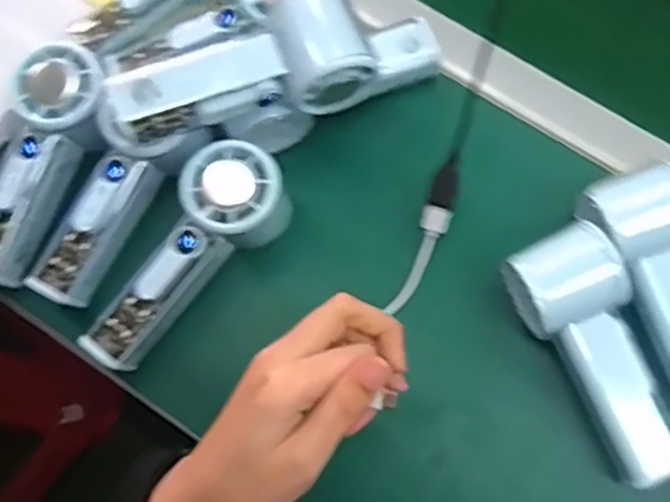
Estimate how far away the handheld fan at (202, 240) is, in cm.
42.6
